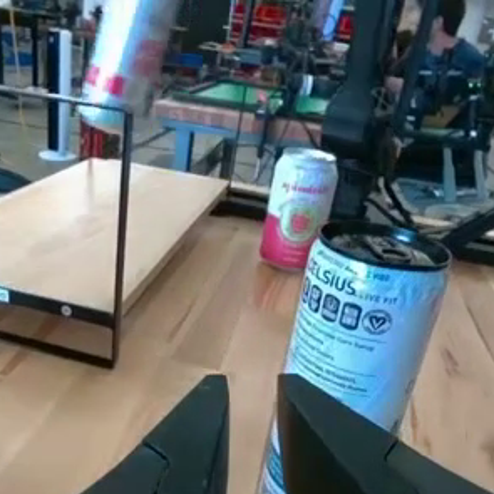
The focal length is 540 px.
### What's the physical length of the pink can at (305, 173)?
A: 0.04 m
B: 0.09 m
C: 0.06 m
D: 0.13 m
D

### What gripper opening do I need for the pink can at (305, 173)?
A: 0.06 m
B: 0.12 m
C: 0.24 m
A

